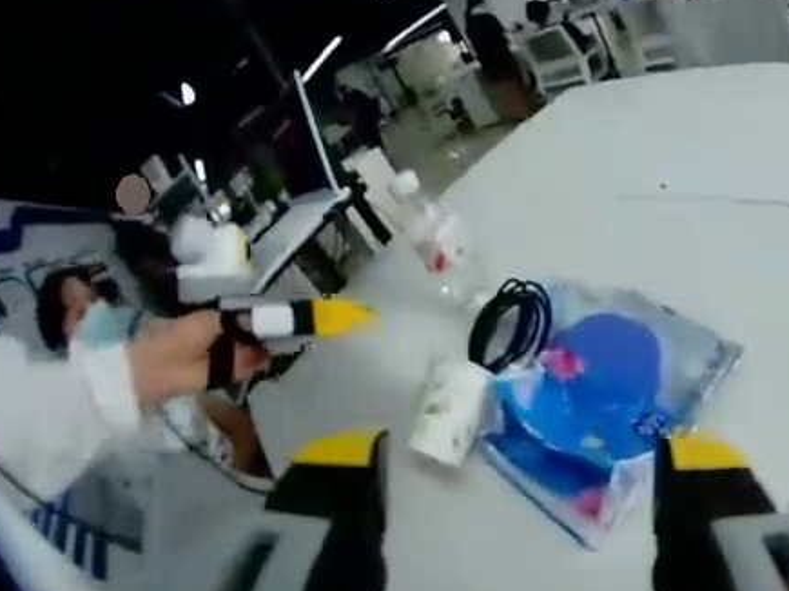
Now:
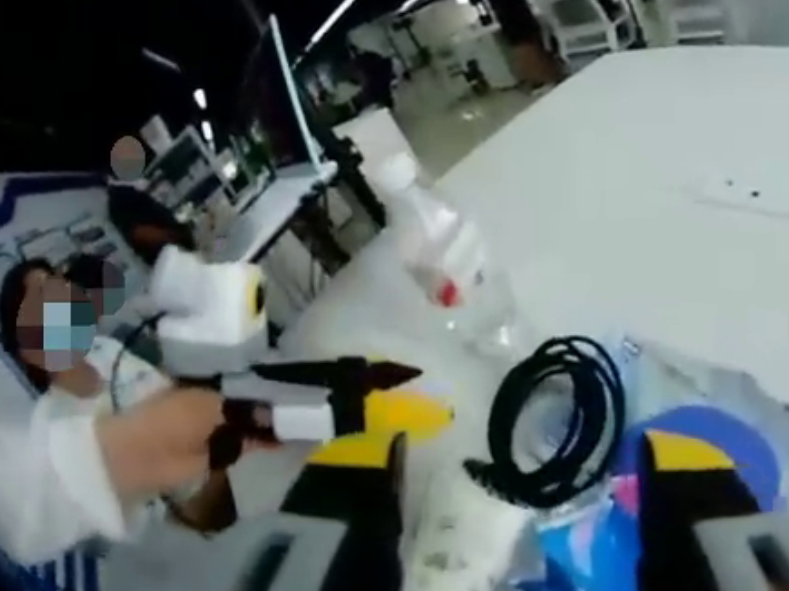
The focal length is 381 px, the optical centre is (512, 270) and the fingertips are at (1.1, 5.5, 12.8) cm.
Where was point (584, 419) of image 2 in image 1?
[525, 323]
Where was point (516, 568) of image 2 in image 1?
[483, 421]
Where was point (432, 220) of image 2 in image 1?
[432, 209]
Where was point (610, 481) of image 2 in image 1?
[542, 354]
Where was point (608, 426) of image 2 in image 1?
[540, 329]
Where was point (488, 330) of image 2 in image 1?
[469, 295]
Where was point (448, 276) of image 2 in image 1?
[441, 248]
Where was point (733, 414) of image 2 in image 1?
[627, 317]
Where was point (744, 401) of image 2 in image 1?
[635, 308]
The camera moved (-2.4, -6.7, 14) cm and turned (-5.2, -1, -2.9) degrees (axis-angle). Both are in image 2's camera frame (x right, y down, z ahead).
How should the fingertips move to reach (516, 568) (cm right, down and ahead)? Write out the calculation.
Match in image 1: (483, 421)
Lens distortion: too large to triangulate
Estimated depth: about 15.9 cm
Right of the camera: about 0.2 cm
Down from the camera: about 16.1 cm
Offset = (right, down, depth) - fingertips = (0.2, 16.1, 15.9) - (1.1, 5.5, 12.8) = (-0.9, 10.6, 3.1) cm
Between the fingers? no
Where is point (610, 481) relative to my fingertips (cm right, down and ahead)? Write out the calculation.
Match in image 1: (542, 354)
Lens distortion: too large to triangulate
Estimated depth: about 17.1 cm
Right of the camera: about 5.1 cm
Down from the camera: about 11.0 cm
Offset = (right, down, depth) - fingertips = (5.1, 11.0, 17.1) - (1.1, 5.5, 12.8) = (4.0, 5.5, 4.3) cm
Between the fingers? no
